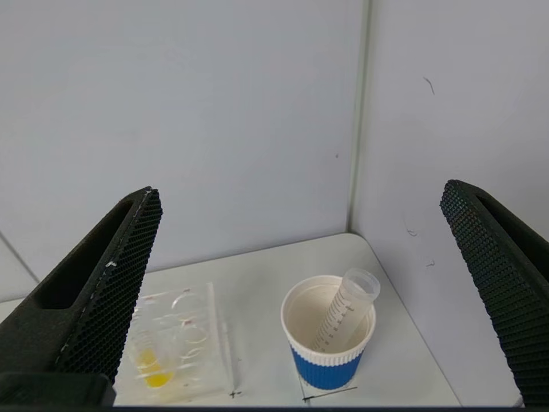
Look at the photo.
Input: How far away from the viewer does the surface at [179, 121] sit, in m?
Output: About 0.358 m
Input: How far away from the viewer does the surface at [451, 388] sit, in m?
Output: About 0.338 m
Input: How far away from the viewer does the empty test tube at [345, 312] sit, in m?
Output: About 0.304 m
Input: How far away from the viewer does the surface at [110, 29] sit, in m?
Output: About 0.297 m
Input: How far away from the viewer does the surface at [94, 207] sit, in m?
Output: About 0.398 m
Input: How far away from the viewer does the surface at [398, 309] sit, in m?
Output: About 0.404 m
